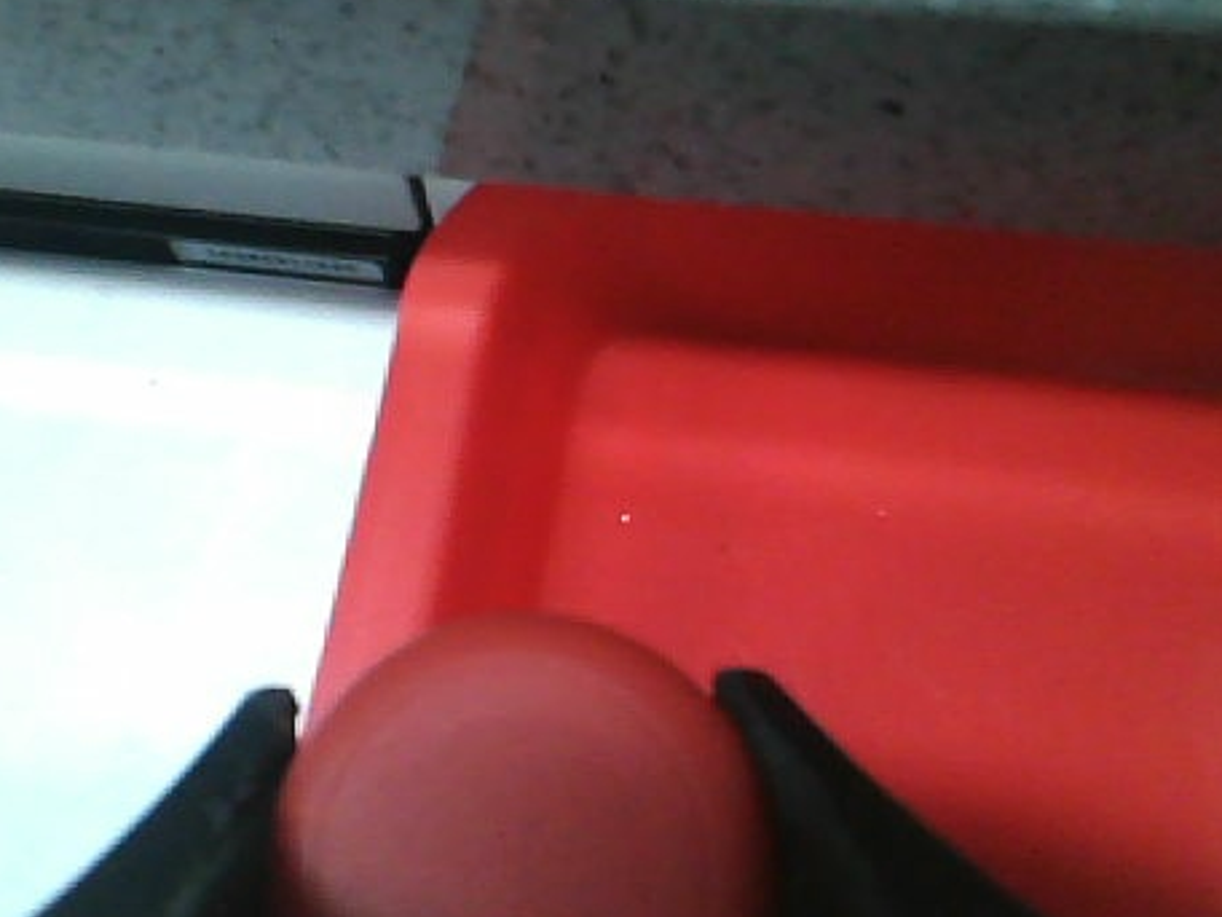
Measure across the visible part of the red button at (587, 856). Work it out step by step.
True size ≈ 3.3 cm
Edges: (282, 856), (770, 856)
Size in pixels = 770 − 282 = 488 px
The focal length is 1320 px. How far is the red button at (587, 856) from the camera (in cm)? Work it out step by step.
Distance from the camera = focal length × true size ÷ size in pixels = 1320 × 3.3 ÷ 488 = 8.9 cm
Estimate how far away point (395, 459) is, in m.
0.181
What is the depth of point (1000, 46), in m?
0.128
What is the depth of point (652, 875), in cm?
8.9
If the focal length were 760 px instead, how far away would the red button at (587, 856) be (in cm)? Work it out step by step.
Distance from the camera = focal length × true size ÷ size in pixels = 760 × 3.3 ÷ 488 = 5.1 cm
